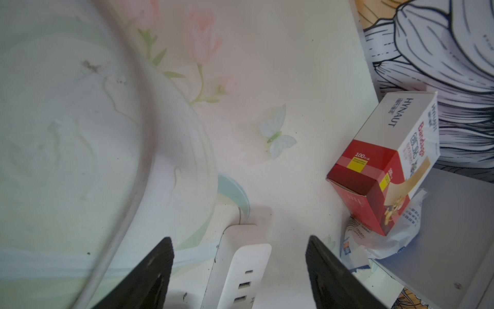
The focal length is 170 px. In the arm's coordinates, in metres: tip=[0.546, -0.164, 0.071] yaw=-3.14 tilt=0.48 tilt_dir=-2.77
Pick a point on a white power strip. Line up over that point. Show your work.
White power strip: at (242, 254)
Spot straight below the gripper: (212, 195)
Offset right in the image ~ 0.017 m
Offset up in the image ~ -0.044 m
Image right, in the arm's axes = (cos(yaw), sin(yaw)) = (cos(-3.14), sin(-3.14)) = (-1.000, -0.002)
Image up, in the arm's axes = (-sin(yaw), cos(yaw)) = (0.002, -1.000)
Move = offset right * image right + offset up * image up = 0.017 * (-1.000, -0.002) + (-0.044) * (0.002, -1.000) = (-0.017, 0.044) m
New position = tip + move = (0.546, -0.164) + (-0.017, 0.044) = (0.529, -0.120) m
Length of the move = sqrt((-0.017)**2 + 0.044**2) = 0.047 m
Lined up already (within 0.02 m)? 0.047 >= 0.02, so no
